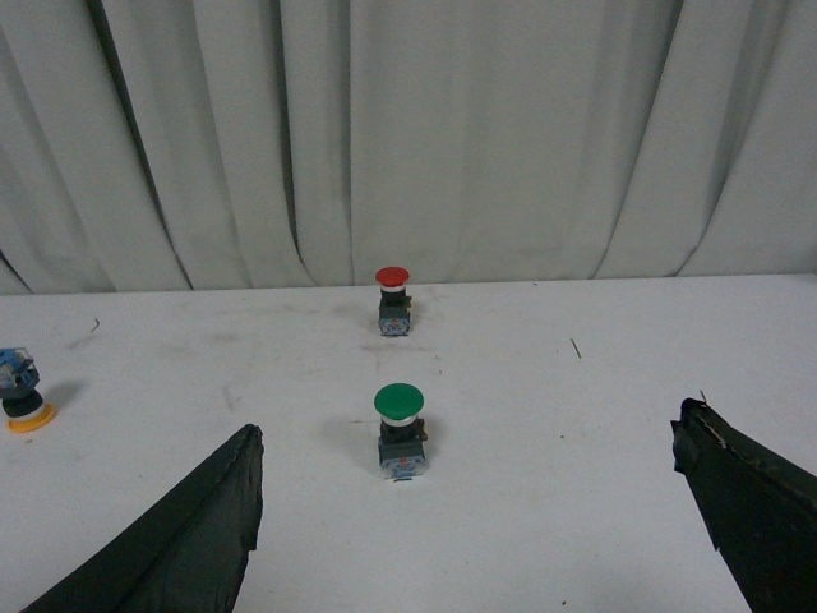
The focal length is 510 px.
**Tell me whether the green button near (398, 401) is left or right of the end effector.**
left

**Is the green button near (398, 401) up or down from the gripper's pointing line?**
down

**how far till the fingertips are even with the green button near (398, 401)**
23 cm

